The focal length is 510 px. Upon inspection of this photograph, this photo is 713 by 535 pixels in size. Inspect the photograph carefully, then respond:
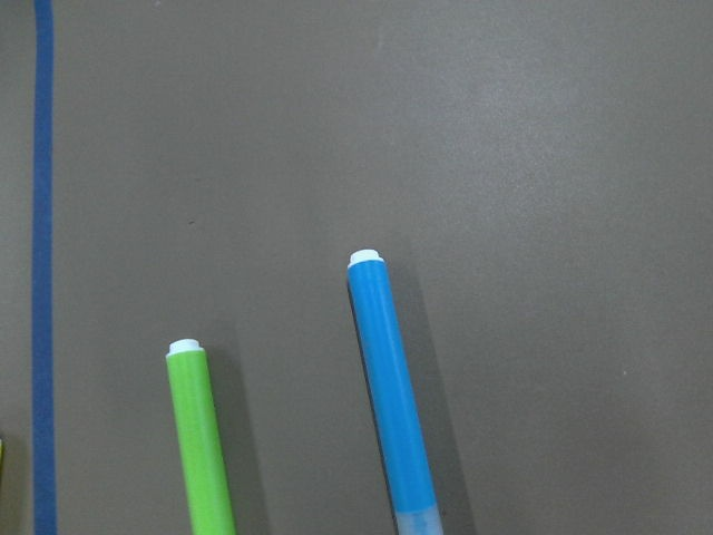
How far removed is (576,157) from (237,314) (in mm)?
160

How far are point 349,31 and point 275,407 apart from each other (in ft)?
0.593

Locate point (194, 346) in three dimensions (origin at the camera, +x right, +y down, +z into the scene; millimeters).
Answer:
(-67, 33, 212)

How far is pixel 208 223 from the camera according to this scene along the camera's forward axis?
237 millimetres

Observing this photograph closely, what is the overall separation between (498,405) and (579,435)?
0.031 metres

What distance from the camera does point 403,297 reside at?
21.4 cm

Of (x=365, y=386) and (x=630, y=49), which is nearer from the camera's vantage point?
(x=365, y=386)

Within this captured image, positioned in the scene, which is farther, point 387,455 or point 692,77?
point 692,77

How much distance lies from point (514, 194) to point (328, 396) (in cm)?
11.5

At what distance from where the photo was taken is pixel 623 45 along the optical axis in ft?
0.752

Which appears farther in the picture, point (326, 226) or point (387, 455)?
point (326, 226)

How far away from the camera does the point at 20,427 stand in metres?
0.224

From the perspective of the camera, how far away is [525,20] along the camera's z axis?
240 mm

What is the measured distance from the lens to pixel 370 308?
201 millimetres

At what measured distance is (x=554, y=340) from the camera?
201 mm

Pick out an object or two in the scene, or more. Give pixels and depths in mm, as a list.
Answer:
- blue pen (390, 378): 193 mm

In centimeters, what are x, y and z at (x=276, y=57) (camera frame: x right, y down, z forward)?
(-4.0, -10.4, 25.6)

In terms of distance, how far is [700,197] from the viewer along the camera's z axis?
0.207m
